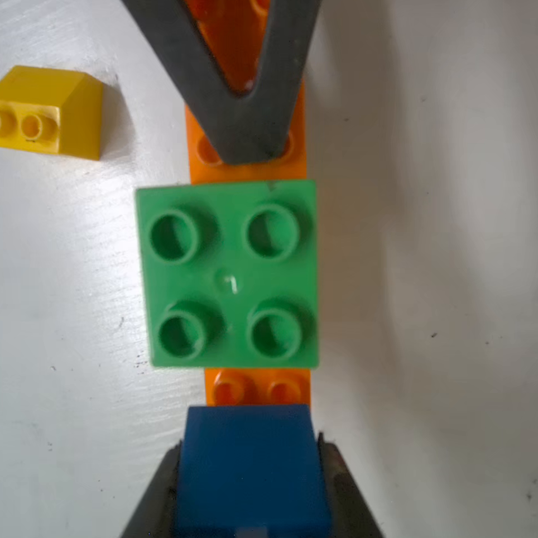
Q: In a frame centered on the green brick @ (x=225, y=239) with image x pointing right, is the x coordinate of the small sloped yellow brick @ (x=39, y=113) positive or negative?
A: negative
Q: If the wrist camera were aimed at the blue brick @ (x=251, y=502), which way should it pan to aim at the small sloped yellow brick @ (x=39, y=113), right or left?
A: left
